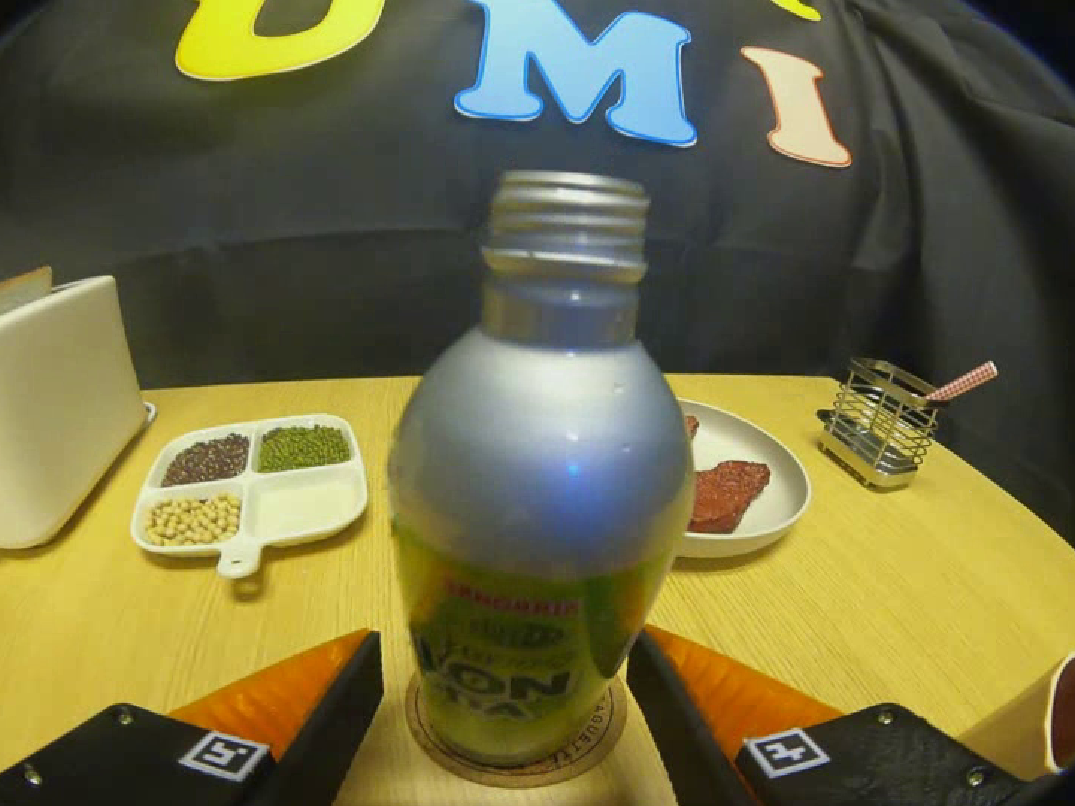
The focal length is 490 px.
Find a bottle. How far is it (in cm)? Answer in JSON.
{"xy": [544, 450], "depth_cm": 7.4}
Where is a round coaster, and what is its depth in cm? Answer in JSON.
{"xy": [584, 753], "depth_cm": 15.2}
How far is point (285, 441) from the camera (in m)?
0.35
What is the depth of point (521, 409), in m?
0.08
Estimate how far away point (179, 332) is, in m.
0.48
